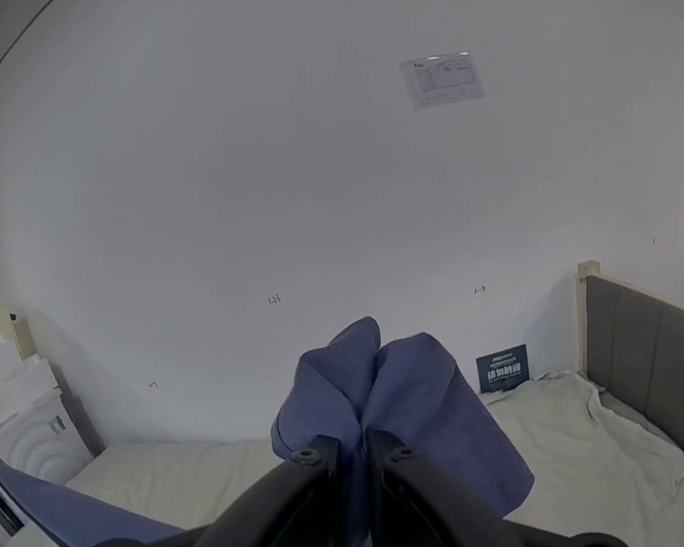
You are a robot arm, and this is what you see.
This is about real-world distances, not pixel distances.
The distance separating the spot at pixel (452, 343) and the spot at pixel (129, 170) is roughly 1255mm.
From the lens, the spot at pixel (452, 343) is about 911mm away.
The range from the camera to the spot at pixel (191, 225) is 950mm.
Between the spot at pixel (113, 428) and the spot at pixel (191, 225), the distance is 1123mm.
The camera depth at the spot at pixel (113, 428) is 1163mm.
The estimated distance from the spot at pixel (136, 283) to the spot at pixel (110, 306) is 194mm.
The camera sees the spot at pixel (110, 306) at a depth of 1045mm.
